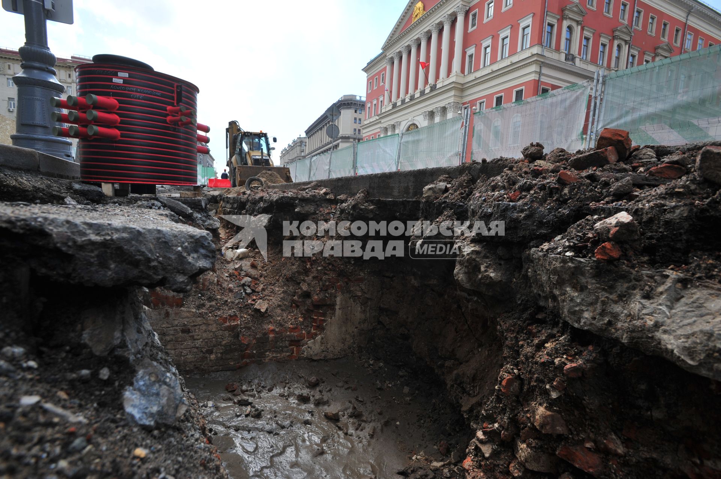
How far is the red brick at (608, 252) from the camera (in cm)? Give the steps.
Edges: (594, 252), (621, 252)
True size ≈ 14.9 cm
Size in the image = 621 − 594 = 27 px
Focal length ≈ 350 px
Distance = focal length × true size ÷ size in the image = 350 × 14.9 ÷ 27 = 193.1 cm
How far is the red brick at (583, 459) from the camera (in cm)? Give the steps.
Edges: (558, 447), (603, 472)
True size ≈ 29.1 cm
Size in the image = √((603 − 558)² + (472 − 447)²) = 51 px
Distance = focal length × true size ÷ size in the image = 350 × 29.1 ÷ 51 = 199.7 cm
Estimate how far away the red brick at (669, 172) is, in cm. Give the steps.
Edges: (649, 169), (685, 173)
True size ≈ 23.3 cm
Size in the image = √((685 − 649)² + (173 − 169)²) = 36 px
Distance = focal length × true size ÷ size in the image = 350 × 23.3 ÷ 36 = 226.5 cm
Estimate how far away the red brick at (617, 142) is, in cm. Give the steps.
Edges: (599, 136), (630, 150)
True size ≈ 28.7 cm
Size in the image = √((630 − 599)² + (150 − 136)²) = 34 px
Distance = focal length × true size ÷ size in the image = 350 × 28.7 ÷ 34 = 295.4 cm
